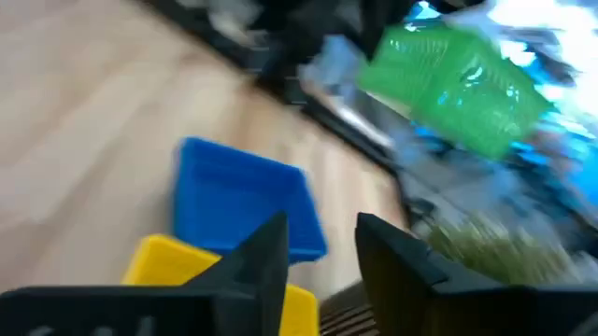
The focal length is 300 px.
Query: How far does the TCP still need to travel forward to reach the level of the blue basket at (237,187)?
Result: Close to 24.8 cm.
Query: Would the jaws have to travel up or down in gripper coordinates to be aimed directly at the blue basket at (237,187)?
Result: The gripper should go down.
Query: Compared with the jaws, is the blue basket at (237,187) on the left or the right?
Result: Left, judging by the image.
